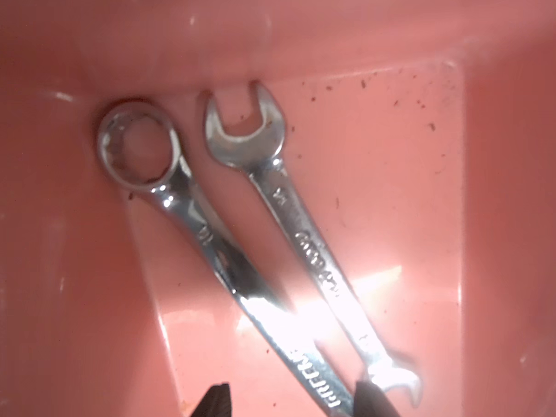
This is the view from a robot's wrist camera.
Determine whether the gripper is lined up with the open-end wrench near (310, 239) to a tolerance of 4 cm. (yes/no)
Yes
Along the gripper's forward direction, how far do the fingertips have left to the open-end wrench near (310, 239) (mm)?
43 mm forward.
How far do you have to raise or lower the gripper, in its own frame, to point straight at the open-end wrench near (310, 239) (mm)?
23 mm up.
